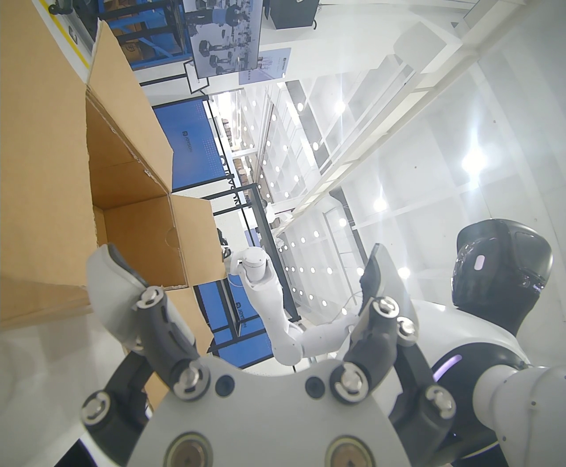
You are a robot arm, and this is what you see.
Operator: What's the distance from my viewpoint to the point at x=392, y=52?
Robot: 3.81 metres
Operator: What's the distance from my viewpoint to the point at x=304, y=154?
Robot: 5.54 metres
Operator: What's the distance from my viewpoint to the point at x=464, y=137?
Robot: 4.23 metres
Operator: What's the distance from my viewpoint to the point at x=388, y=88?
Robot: 4.18 metres
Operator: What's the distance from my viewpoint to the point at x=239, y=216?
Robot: 3.68 metres
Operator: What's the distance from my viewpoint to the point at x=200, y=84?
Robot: 2.83 metres
